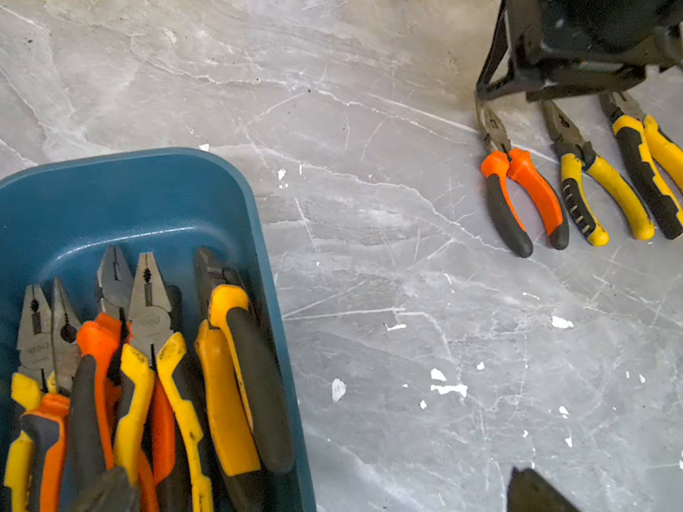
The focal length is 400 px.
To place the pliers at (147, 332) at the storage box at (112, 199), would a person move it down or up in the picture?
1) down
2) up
2) up
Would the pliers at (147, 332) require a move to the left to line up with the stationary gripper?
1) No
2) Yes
1) No
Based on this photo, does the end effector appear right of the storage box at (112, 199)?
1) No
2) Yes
2) Yes
